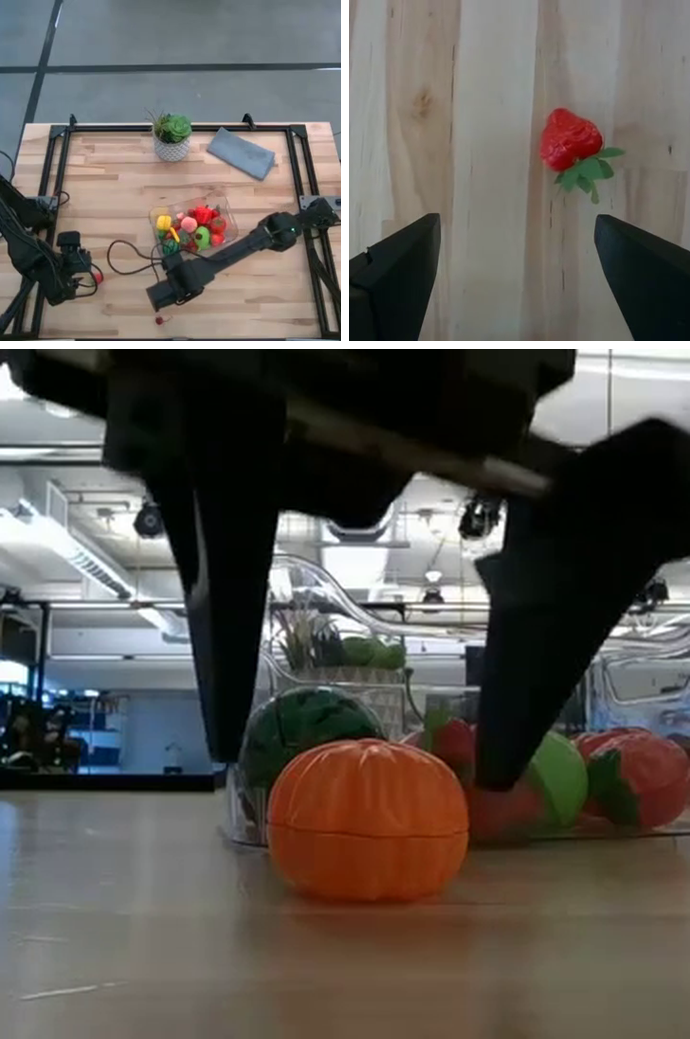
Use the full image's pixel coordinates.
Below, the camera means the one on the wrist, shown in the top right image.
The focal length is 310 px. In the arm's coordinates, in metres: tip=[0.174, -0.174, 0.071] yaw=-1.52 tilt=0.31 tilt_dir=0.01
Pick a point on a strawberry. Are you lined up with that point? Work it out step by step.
Strawberry: at (569, 143)
Spot straight below the gripper: (506, 201)
Error right in the image ≈ 0.030 m
Error up in the image ≈ 0.033 m
Image right, in the arm's axes = (cos(yaw), sin(yaw)) = (cos(-1.52), sin(-1.52)) = (0.051, -0.999)
Image up, in the arm's axes = (-sin(yaw), cos(yaw)) = (0.999, 0.051)
Move = error right · image right + error up · image up = 0.030 · (0.051, -0.999) + 0.033 · (0.999, 0.051) = (0.034, -0.028) m
Target = tip + move = (0.174, -0.174) + (0.034, -0.028) = (0.208, -0.202) m
Length of the move = √(0.034² + (-0.028)²) = 0.044 m
Lined up (within 0.02 m)? 0.044 ≥ 0.02, so no
